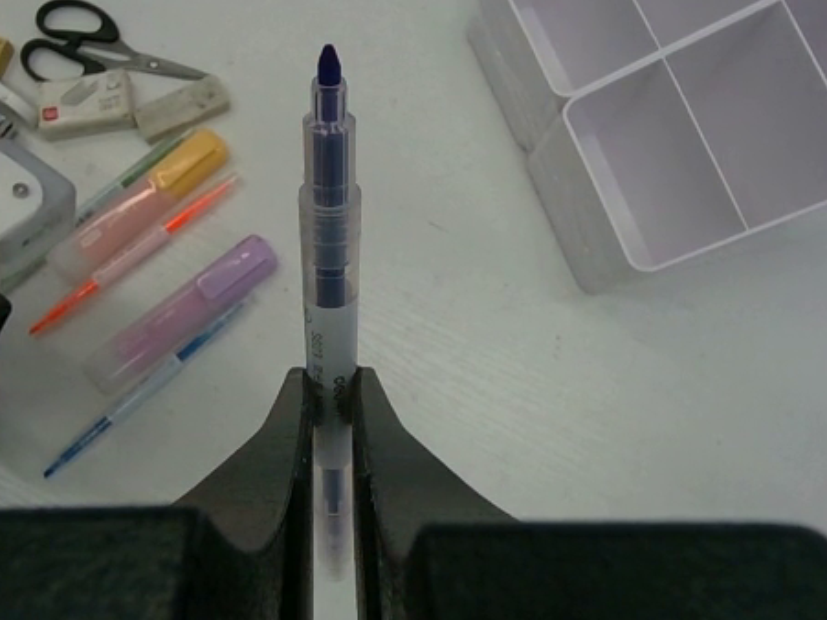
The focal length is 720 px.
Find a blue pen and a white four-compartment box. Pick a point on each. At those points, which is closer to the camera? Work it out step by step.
Blue pen: at (171, 367), depth ≈ 39.1 cm
White four-compartment box: at (692, 41), depth ≈ 33.6 cm
Comparison: 33.6 < 39.1
Answer: white four-compartment box
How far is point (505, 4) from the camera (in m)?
0.376
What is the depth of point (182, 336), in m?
0.393
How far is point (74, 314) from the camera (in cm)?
40.1
